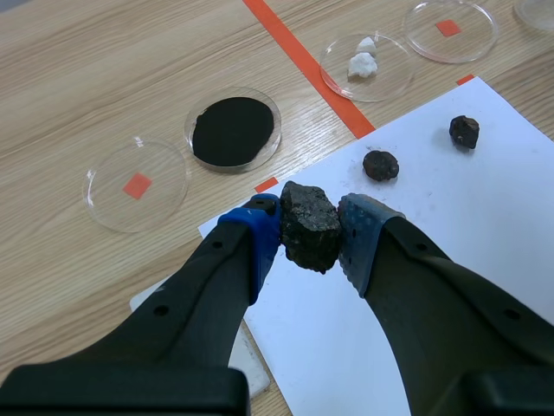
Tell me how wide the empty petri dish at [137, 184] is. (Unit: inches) about 3.7 inches
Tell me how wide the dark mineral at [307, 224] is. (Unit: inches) about 1.0 inches
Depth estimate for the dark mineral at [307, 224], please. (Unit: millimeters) about 135 millimeters
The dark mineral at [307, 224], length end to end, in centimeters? about 3.6 centimeters
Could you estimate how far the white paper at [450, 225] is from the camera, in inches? about 10.5 inches
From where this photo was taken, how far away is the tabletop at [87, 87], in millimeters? about 366 millimeters
